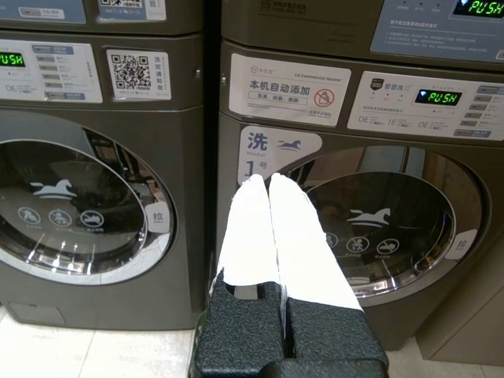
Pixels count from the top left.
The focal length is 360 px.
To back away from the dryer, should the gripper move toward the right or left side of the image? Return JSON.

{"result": "left"}

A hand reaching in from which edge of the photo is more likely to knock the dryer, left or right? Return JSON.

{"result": "right"}

